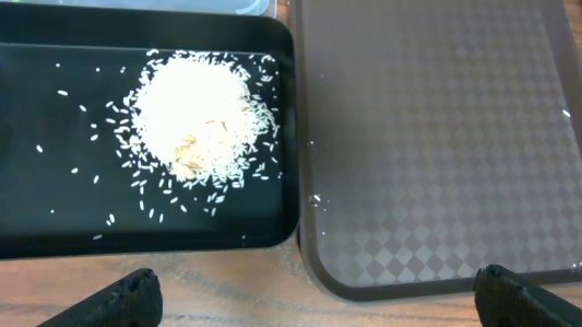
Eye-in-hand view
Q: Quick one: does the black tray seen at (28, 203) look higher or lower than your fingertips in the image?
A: higher
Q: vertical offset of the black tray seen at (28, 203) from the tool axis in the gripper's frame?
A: down: 7.2 cm
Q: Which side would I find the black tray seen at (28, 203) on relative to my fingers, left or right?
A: left
